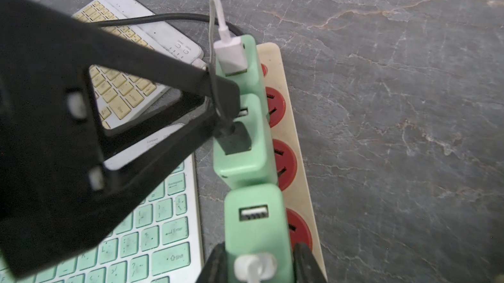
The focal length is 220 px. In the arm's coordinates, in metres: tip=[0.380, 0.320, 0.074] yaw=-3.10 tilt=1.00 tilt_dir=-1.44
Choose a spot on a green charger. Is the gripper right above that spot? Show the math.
Green charger: at (254, 209)
Where the gripper would land: (261, 254)
Offset right in the picture ≈ -0.001 m
Offset up in the picture ≈ 0.015 m
Picture right, in the arm's axes = (cos(yaw), sin(yaw)) = (cos(-3.10), sin(-3.10)) = (-0.999, -0.042)
Picture up, in the arm's axes = (-sin(yaw), cos(yaw)) = (0.042, -0.999)
Move = offset right * picture right + offset up * picture up = -0.001 * (-0.999, -0.042) + 0.015 * (0.042, -0.999) = (0.002, -0.015) m
Target = tip + move = (0.380, 0.320) + (0.002, -0.015) = (0.382, 0.305) m
Distance to move = sqrt(0.002^2 + (-0.015)^2) = 0.015 m
Lined up (within 0.02 m)? 0.015 < 0.02, so yes
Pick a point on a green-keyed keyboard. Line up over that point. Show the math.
Green-keyed keyboard: at (128, 281)
Where the gripper would land: (261, 254)
Offset right in the picture ≈ -0.105 m
Offset up in the picture ≈ -0.014 m
Picture right, in the arm's axes = (cos(yaw), sin(yaw)) = (cos(-3.10), sin(-3.10)) = (-0.999, -0.042)
Picture up, in the arm's axes = (-sin(yaw), cos(yaw)) = (0.042, -0.999)
Move = offset right * picture right + offset up * picture up = -0.105 * (-0.999, -0.042) + (-0.014) * (0.042, -0.999) = (0.104, 0.018) m
Target = tip + move = (0.380, 0.320) + (0.104, 0.018) = (0.484, 0.338) m
Distance to move = sqrt(0.104^2 + 0.018^2) = 0.106 m
Lined up already (within 0.02 m)? 0.106 >= 0.02, so no
